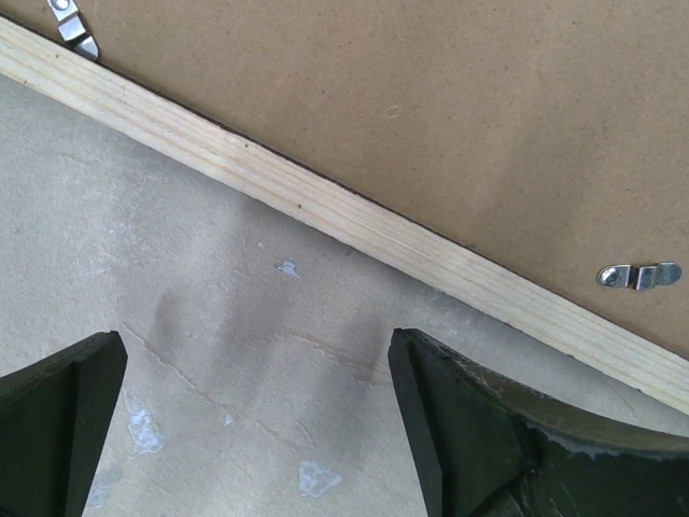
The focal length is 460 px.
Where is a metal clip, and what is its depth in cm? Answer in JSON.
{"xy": [642, 279], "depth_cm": 14.4}
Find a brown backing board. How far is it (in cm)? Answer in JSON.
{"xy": [524, 117], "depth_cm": 13.7}
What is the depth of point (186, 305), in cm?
16.6
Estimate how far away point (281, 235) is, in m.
0.158
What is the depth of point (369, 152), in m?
0.142
